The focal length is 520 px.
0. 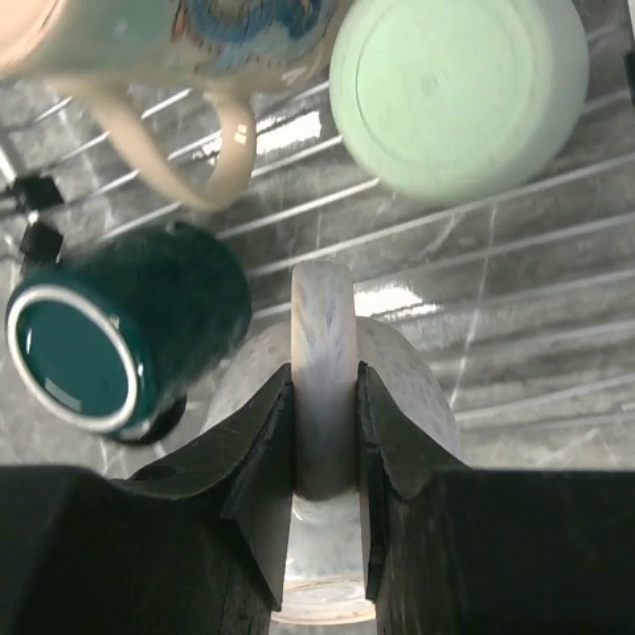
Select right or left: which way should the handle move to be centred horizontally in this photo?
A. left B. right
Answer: B
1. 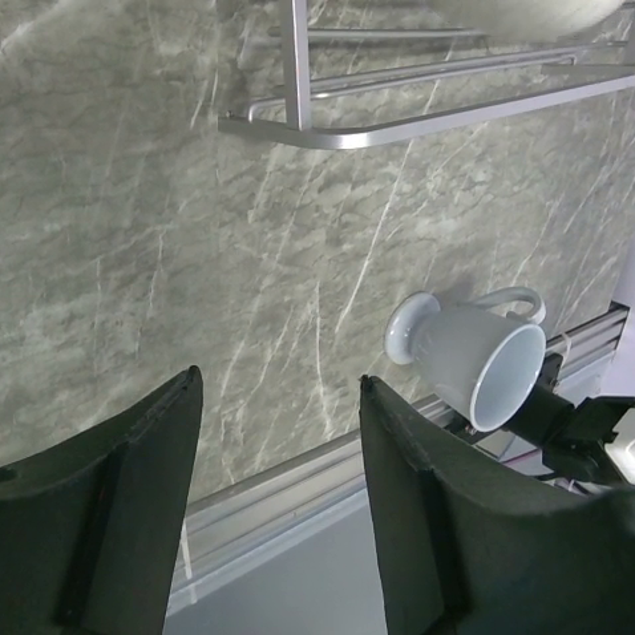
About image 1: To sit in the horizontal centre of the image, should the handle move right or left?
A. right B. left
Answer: B
